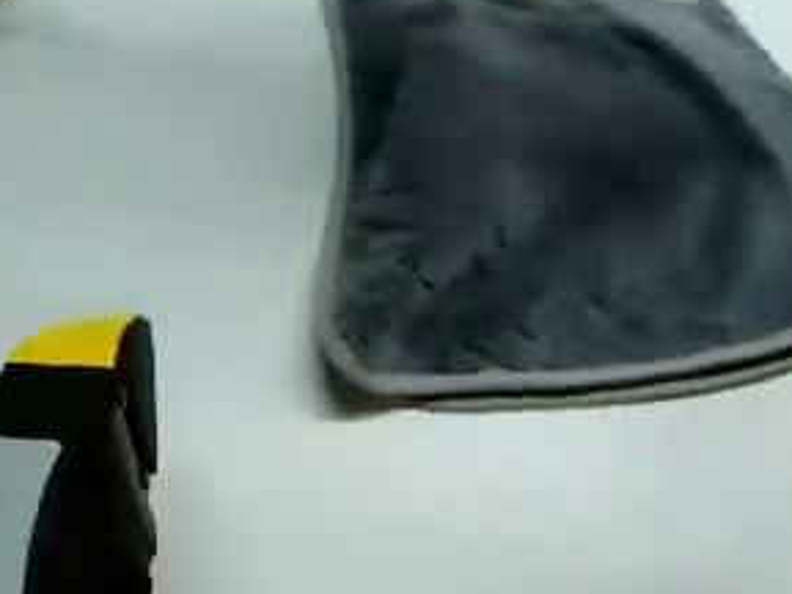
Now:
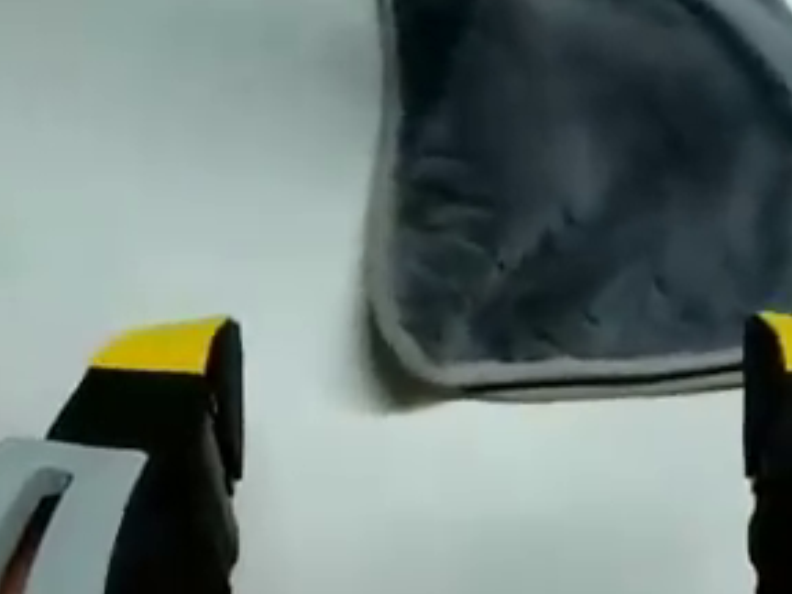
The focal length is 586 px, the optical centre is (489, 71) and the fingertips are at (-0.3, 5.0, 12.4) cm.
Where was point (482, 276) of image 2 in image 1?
[409, 293]
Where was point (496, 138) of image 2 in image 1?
[434, 179]
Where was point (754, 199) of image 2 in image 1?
[703, 215]
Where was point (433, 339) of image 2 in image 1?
[366, 352]
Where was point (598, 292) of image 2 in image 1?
[531, 309]
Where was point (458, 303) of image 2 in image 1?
[385, 318]
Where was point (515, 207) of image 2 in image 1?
[446, 233]
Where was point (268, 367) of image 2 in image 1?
[221, 380]
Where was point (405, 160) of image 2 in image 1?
[353, 203]
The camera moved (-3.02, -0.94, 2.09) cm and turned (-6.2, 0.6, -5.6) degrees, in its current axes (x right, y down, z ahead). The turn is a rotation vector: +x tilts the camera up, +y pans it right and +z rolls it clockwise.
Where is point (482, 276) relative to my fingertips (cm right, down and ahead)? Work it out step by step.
In image 1: (409, 293)
Lens distortion: small
Without the rotation = (409, 293) rotated by (6.2, -0.6, 5.6) degrees = (388, 215)
Disparity in x = 388 − 482 = -94 px
Pixels from centre = 388 − 489 = -101 px
Depth = (focal length × move right − pixels from centre × move ahead) ÷ disparity = (586 × (-3.02) − (-101) × 2.09) ÷ (-94) = (-1769.72 − (-211.09)) ÷ (-94) = -1558.63 ÷ (-94) = 16.6 cm
Right of the camera ≈ -0.2 cm
Down from the camera ≈ 6.1 cm
Offset = (right, down, depth) − fingertips = (-0.2, 6.1, 16.6) − (-0.3, 5.0, 12.4) = (0.1, 1.1, 4.2) cm
Between the fingers? no
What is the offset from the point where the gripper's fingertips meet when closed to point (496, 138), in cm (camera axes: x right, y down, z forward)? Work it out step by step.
In image 1: (434, 179)
Lens distortion: small
Without the rotation = (434, 179) rotated by (6.2, -0.6, 5.6) degrees = (422, 109)
Disparity in x = 422 − 496 = -74 px
Pixels from centre = 422 − 489 = -67 px
Depth = (focal length × move right − pixels from centre × move ahead) ÷ disparity = (586 × (-3.02) − (-67) × 2.09) ÷ (-74) = (-1769.72 − (-140.03)) ÷ (-74) = -1629.69 ÷ (-74) = 22.0 cm
Right of the camera = (x − centre x) × depth ÷ focal length = (496 − 489) × 22.0 ÷ 586 = 0.3 cm
Down from the camera = (y − centre y) × depth ÷ focal length = (138 − 71) × 22.0 ÷ 586 = 2.5 cm
Offset = (right, down, depth) − fingertips = (0.3, 2.5, 22.0) − (-0.3, 5.0, 12.4) = (0.6, -2.5, 9.6) cm
Between the fingers? no
